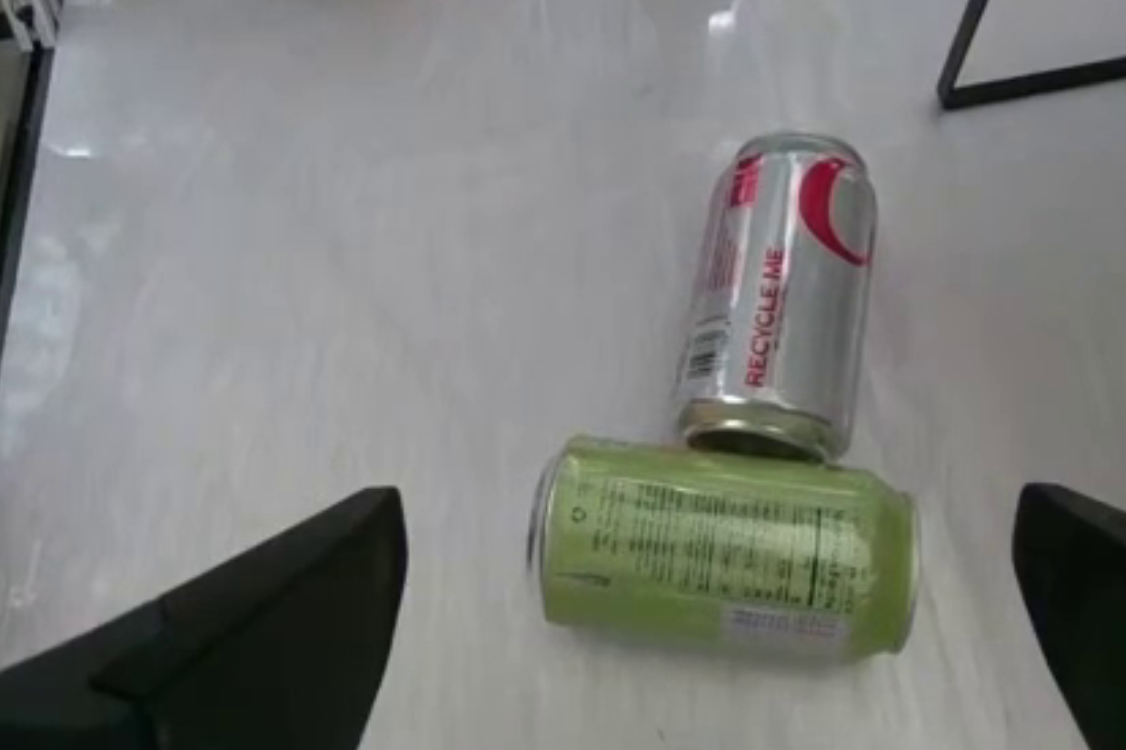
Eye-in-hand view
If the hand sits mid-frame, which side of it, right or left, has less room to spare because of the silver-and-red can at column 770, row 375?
right
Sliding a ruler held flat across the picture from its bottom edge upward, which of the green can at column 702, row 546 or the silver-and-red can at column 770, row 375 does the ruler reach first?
the green can
